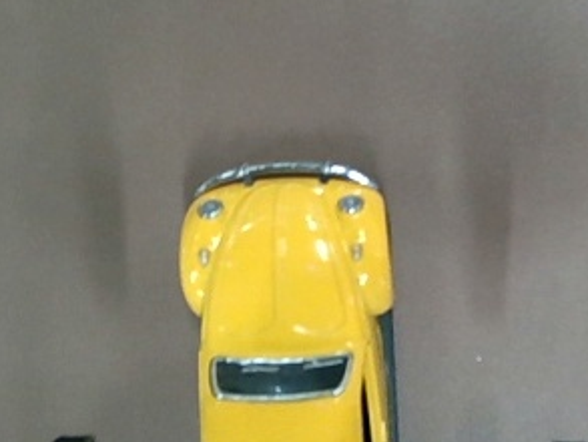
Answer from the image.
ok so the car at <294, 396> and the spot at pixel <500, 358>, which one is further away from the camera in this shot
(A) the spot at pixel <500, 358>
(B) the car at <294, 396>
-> A
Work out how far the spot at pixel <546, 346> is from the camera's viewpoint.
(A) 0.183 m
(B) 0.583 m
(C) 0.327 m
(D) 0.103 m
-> A
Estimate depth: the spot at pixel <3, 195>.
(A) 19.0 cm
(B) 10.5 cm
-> A
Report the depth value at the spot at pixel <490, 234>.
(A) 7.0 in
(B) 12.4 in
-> A
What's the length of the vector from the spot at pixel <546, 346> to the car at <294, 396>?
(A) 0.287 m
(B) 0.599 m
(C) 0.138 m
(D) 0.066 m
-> D
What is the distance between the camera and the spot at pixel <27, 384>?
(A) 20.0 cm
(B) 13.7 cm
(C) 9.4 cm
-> A
